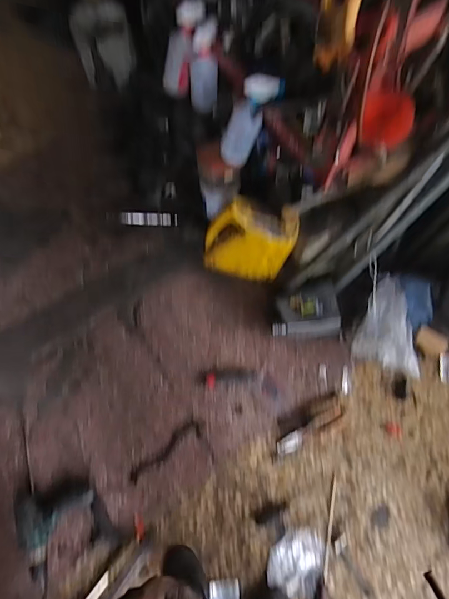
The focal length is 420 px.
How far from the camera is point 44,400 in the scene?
1.171 m

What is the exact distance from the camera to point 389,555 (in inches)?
42.67

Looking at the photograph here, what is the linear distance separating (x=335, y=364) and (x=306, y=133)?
644 mm

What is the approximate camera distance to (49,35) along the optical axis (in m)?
1.484

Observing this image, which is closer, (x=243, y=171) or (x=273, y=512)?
(x=273, y=512)

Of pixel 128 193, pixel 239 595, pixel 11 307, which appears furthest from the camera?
pixel 128 193

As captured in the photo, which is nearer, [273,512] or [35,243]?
[273,512]

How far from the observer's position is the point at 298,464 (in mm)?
1137

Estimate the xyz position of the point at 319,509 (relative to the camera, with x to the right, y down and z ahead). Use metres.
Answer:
(0.250, 0.554, 1.105)

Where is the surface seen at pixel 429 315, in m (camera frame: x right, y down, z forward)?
(0.608, 0.047, 1.237)

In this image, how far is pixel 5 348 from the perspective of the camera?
1.207 metres

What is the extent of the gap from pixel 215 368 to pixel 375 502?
557mm

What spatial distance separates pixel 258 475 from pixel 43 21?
167.3 centimetres

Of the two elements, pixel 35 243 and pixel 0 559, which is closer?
pixel 0 559

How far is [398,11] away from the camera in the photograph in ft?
1.681

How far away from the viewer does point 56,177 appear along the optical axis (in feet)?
4.639

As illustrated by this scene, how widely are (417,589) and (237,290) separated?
3.000 ft

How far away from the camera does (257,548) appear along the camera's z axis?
1073 mm

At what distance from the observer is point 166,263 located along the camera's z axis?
4.277ft

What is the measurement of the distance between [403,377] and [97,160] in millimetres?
1198

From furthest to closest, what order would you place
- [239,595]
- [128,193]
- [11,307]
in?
[128,193] > [11,307] > [239,595]

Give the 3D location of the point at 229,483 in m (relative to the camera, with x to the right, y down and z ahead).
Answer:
(0.013, 0.490, 1.116)

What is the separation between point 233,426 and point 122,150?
972 mm
